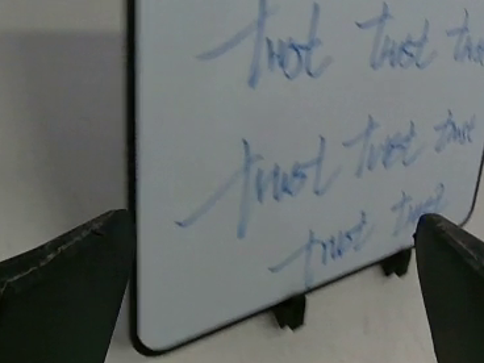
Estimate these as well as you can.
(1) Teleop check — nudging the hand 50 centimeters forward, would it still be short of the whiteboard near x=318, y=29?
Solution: No
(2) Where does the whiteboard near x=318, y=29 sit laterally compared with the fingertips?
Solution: Right: 23 millimeters
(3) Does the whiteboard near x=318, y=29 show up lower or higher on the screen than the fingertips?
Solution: Higher
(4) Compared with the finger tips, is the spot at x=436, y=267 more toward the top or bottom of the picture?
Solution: Bottom
